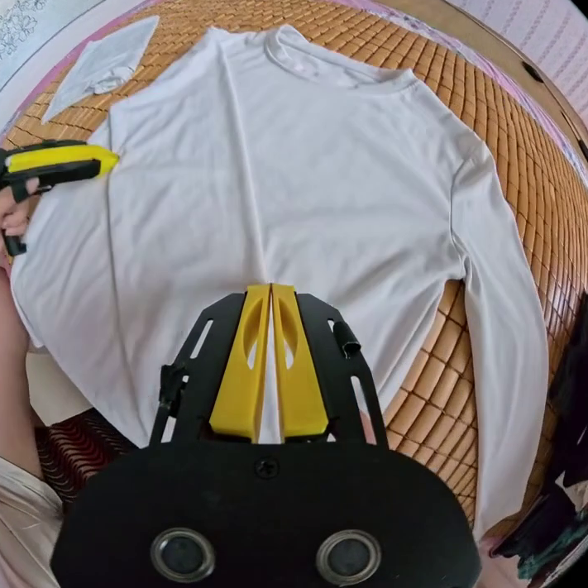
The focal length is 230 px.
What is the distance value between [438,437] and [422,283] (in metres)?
0.191

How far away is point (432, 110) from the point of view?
26.2 centimetres

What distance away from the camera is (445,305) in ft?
0.796

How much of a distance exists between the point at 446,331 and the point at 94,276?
417 millimetres

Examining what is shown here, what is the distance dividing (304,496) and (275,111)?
0.352 metres

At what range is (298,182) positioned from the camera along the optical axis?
0.236m

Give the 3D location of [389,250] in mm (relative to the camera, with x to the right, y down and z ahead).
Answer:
(101, -44, 232)

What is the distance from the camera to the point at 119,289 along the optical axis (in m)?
0.208

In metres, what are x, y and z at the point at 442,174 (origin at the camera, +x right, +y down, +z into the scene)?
(0.202, -0.154, 0.253)

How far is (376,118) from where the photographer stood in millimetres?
257

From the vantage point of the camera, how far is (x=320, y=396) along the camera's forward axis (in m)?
0.069

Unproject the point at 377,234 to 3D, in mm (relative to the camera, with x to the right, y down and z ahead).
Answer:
(89, -62, 234)

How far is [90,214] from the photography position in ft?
0.699

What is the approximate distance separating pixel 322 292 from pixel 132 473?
20.2 cm

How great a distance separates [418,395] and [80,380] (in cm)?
41.0

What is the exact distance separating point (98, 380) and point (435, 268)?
40.8 cm

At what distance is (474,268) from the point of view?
0.756 feet

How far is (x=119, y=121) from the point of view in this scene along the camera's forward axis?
0.224m
